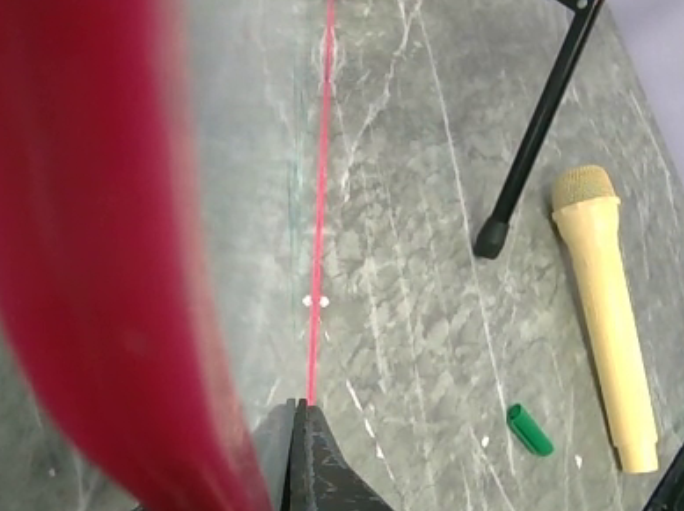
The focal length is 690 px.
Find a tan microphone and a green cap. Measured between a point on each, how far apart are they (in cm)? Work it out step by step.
Tan microphone: at (584, 202), depth ≈ 50.9 cm
Green cap: at (521, 422), depth ≈ 44.2 cm
Gap across the image ≈ 16.9 cm
Depth gap = 50.9 - 44.2 = 6.7 cm
Distance = sqrt(gap across the image^2 + depth gap^2) = sqrt(16.9^2 + 6.7^2) = 18.2 cm
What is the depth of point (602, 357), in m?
0.52
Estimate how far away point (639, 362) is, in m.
0.51
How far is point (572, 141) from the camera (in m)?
0.60
